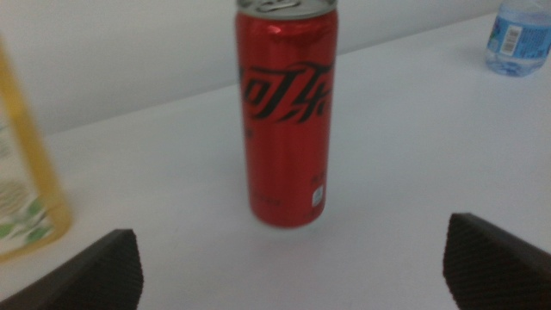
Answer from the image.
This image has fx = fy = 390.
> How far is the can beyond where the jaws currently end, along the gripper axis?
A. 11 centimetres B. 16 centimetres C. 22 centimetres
A
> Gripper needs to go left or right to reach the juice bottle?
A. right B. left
B
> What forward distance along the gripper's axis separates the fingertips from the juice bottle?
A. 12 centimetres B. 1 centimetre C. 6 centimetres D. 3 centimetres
A
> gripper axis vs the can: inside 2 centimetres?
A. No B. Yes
B
